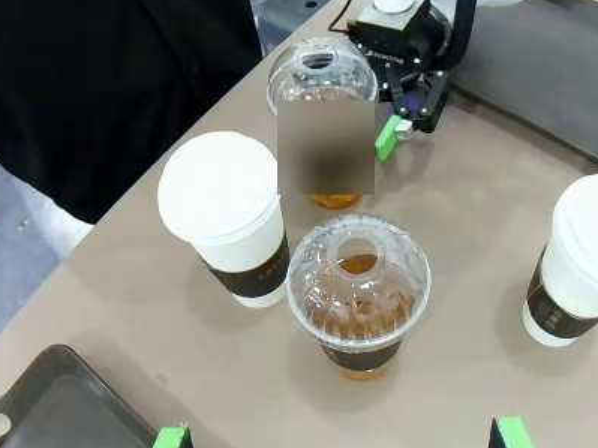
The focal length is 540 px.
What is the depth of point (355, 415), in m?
0.45
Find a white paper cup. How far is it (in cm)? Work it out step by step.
Pixel: (219, 203)
Edge pixels: (169, 229), (280, 213)
Size in pixels = √((280 - 169)² + (229 - 213)²) = 112 px
Physical size ≈ 8.0 cm
Depth = focal length × physical size / size in pixels = 540 × 8.0 / 112 = 38.6 cm
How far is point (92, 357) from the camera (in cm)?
50.4
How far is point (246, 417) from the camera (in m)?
0.46
